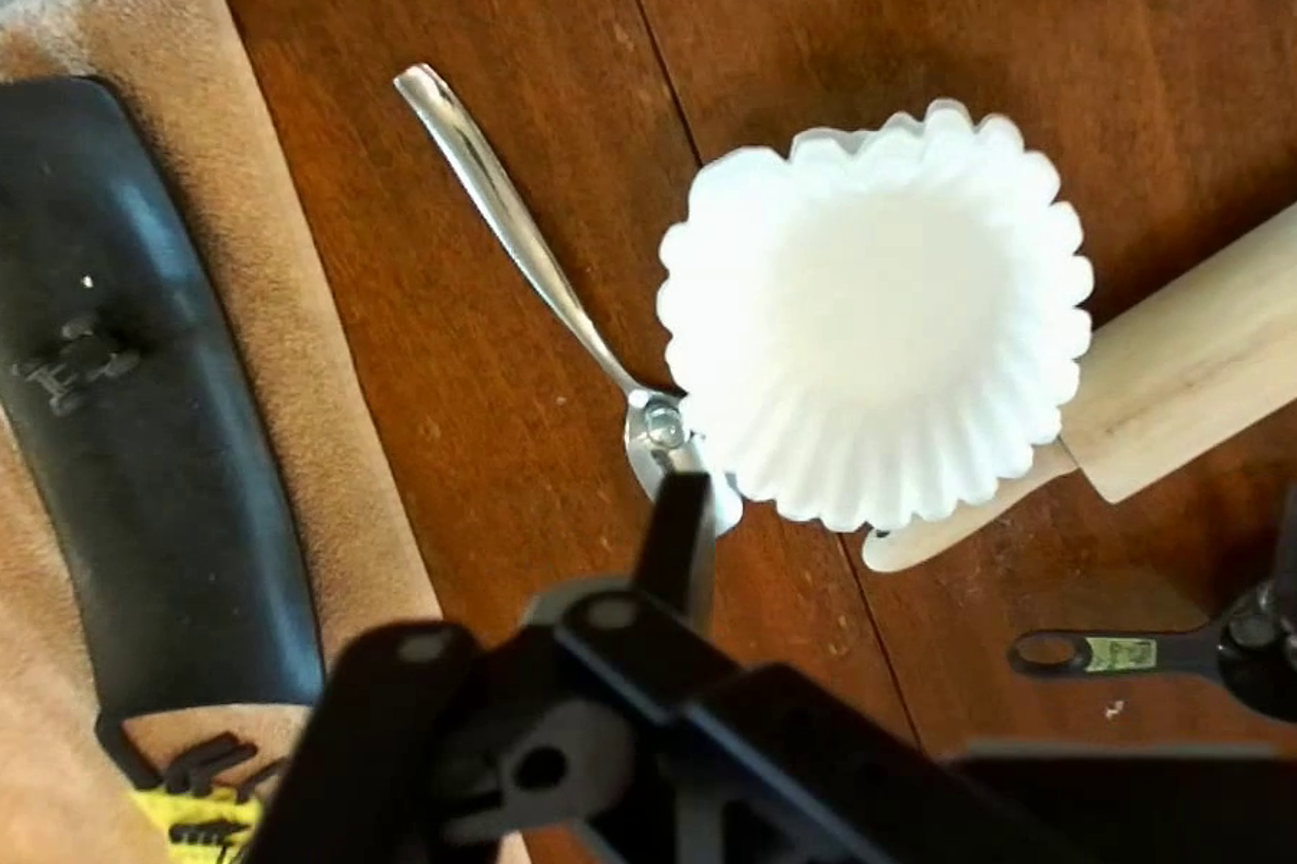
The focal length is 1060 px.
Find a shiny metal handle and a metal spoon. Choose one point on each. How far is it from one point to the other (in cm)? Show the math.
Shiny metal handle: at (461, 141), depth ≈ 38.1 cm
Metal spoon: at (660, 441), depth ≈ 42.1 cm
Difference in the image plane ≈ 12.8 cm
Depth difference = 42.1 − 38.1 = 4.0 cm
Distance = √(difference in the image plane² + depth difference²) = √(12.8² + 4.0²) = 13.4 cm
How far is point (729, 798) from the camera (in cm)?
9.1
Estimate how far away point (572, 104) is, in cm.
37.9
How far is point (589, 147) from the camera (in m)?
0.385
